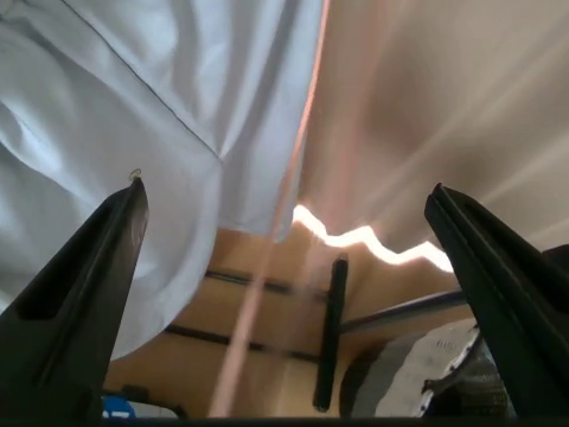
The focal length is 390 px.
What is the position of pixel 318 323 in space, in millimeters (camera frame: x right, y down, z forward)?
(84, 280, 983)

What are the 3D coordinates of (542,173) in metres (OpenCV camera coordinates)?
(0.415, -0.064, 0.639)

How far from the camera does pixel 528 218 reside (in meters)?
0.777

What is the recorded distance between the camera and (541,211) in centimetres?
74.8

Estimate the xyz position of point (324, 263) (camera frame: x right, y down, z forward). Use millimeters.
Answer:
(103, 134, 1026)

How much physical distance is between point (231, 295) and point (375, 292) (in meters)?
0.381

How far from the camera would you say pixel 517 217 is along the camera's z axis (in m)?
0.771

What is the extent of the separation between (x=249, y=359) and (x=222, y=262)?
0.817 ft

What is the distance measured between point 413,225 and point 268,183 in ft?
1.406

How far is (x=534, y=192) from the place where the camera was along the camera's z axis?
69.6 cm

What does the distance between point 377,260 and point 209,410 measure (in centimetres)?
57.0

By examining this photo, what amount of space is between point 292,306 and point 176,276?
43.3cm

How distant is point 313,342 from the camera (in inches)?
38.29

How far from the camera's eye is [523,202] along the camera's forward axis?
0.730 meters

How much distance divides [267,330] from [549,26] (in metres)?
0.799

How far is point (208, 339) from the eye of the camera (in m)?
0.933

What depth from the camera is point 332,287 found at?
1015 mm

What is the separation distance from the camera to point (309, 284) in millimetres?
1006
